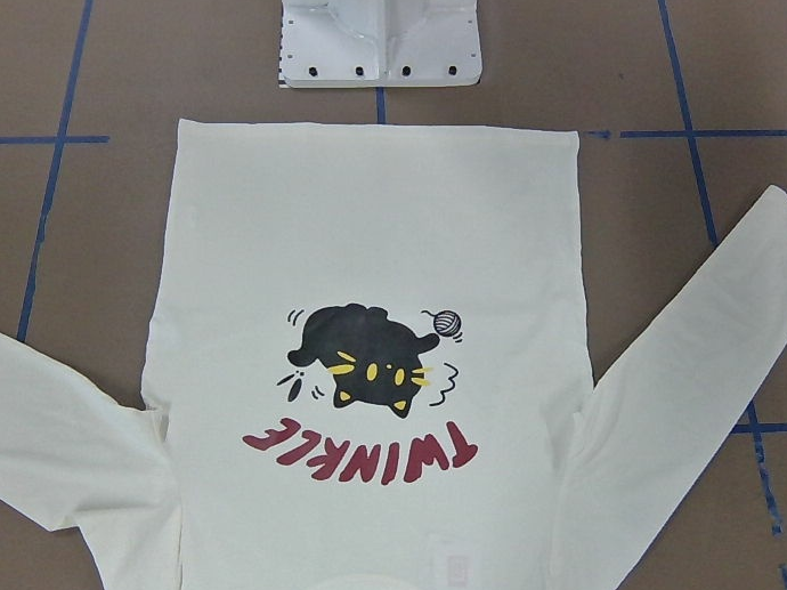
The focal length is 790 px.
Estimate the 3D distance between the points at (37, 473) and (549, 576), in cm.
52.4
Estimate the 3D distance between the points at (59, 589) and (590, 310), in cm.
62.0
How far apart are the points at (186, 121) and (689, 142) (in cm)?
63.8
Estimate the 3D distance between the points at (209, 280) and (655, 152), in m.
0.578
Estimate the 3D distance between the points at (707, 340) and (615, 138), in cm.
29.7
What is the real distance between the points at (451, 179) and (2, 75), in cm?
59.3
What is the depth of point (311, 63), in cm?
102.0
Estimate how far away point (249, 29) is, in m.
1.065
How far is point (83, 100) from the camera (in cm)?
100.2
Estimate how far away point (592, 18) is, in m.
1.106
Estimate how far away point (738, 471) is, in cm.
84.0
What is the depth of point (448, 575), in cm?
77.5
